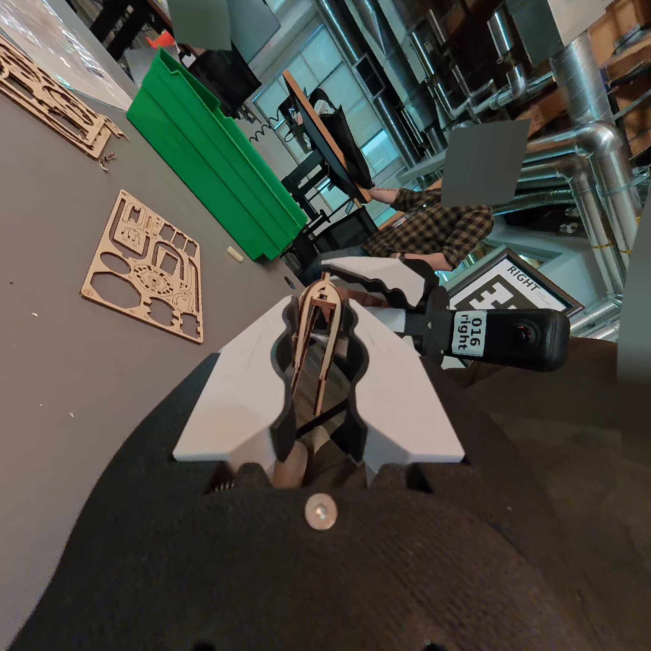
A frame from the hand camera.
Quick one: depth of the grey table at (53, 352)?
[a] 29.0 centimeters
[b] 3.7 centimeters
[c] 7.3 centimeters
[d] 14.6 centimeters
d
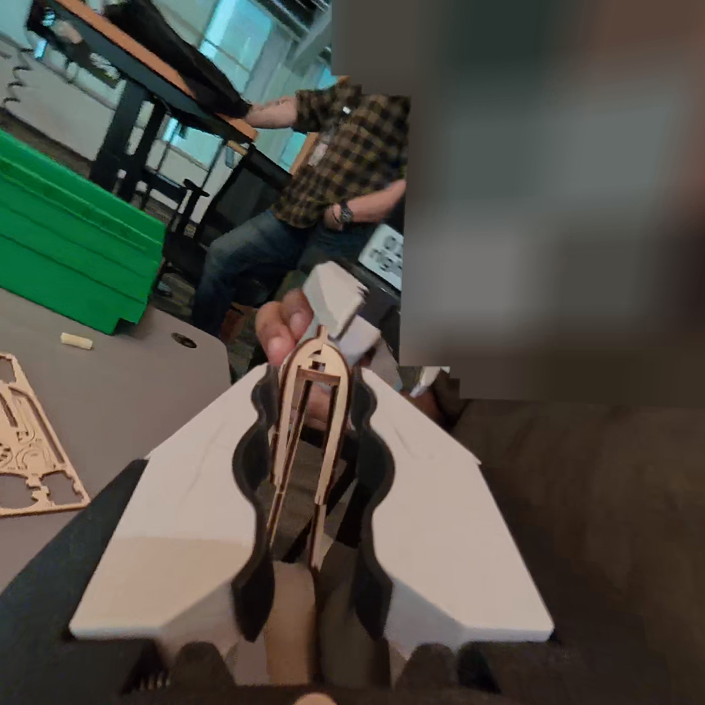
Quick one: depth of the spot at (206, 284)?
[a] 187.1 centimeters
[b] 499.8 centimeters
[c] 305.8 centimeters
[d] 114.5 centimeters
a
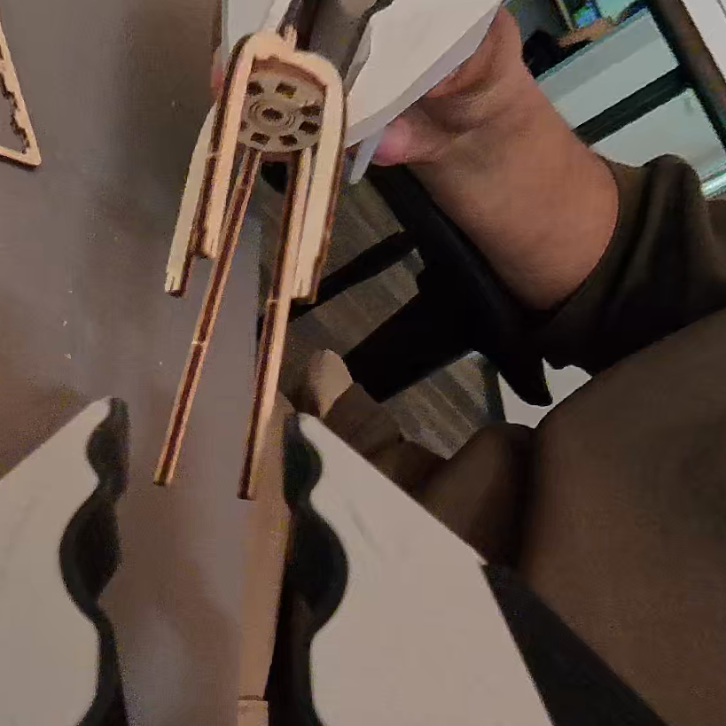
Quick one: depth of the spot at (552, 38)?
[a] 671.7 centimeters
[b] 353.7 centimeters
b
